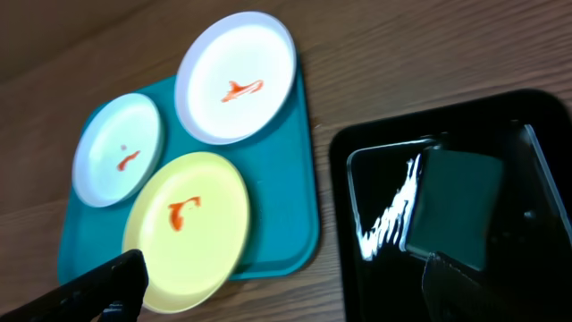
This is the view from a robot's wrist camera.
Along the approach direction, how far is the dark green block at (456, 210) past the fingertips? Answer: around 12.6 cm
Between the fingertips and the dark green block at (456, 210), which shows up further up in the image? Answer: the dark green block at (456, 210)
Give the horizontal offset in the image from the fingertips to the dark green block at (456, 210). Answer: 14.0 cm right
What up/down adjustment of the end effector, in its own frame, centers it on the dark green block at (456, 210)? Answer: 6.4 cm down
